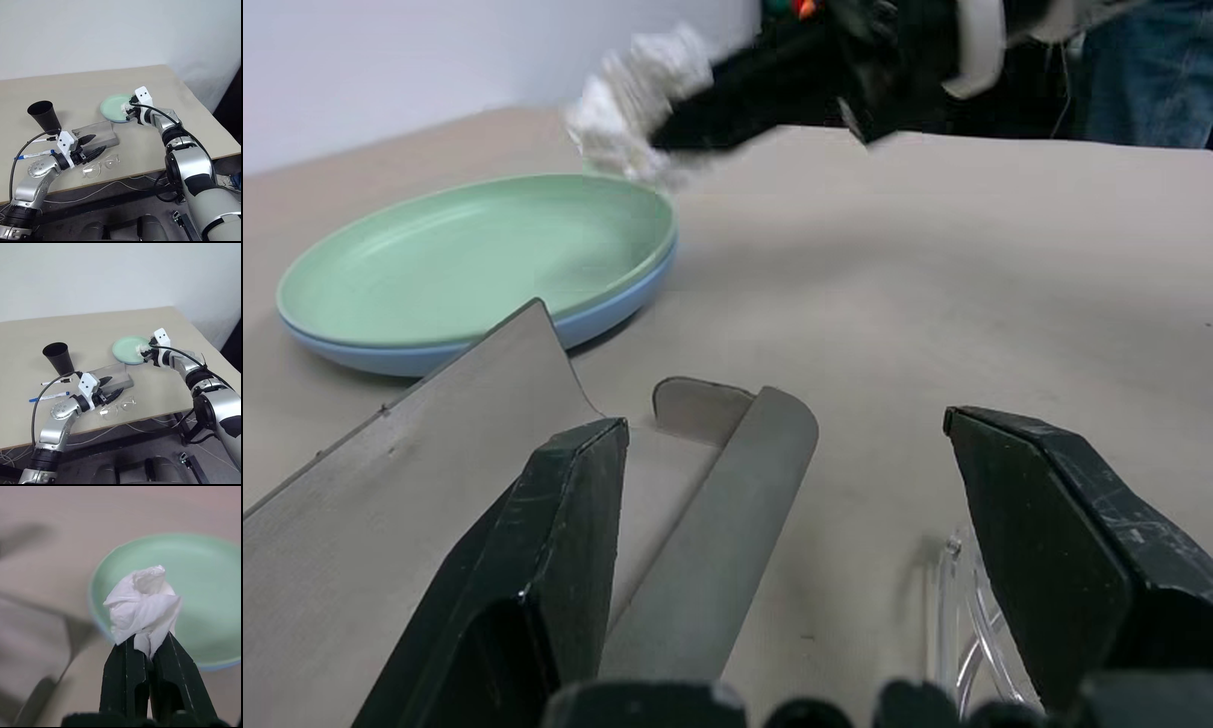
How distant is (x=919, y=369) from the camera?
0.238 metres

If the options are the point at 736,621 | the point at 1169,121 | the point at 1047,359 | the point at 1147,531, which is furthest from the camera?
the point at 1169,121

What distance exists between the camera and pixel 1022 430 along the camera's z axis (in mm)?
79

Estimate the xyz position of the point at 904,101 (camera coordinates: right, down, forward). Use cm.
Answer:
(5.9, -9.0, 19.6)

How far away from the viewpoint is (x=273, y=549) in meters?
0.129

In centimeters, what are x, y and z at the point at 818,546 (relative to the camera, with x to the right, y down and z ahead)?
(2.6, 5.0, 17.2)

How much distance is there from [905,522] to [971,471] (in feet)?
0.291

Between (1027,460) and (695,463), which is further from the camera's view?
(695,463)

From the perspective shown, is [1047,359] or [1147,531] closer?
[1147,531]

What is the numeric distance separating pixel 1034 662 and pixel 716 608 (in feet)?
0.220

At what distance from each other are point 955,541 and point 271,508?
0.171 meters

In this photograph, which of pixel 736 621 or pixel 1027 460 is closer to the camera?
pixel 1027 460

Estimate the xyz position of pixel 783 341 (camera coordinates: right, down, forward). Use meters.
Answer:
(0.025, -0.013, 0.261)

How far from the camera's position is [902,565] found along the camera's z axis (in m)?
0.165

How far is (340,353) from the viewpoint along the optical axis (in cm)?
23.6

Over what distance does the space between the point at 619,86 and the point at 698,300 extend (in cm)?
10.9

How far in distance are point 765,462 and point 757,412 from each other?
0.020 meters

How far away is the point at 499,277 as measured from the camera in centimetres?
31.8

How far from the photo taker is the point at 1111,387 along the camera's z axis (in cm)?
22.2

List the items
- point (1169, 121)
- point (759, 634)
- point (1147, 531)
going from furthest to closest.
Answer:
point (1169, 121), point (759, 634), point (1147, 531)

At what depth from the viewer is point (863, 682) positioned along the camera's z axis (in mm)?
139

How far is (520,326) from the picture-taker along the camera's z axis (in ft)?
0.624

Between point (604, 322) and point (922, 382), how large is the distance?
13.5 cm
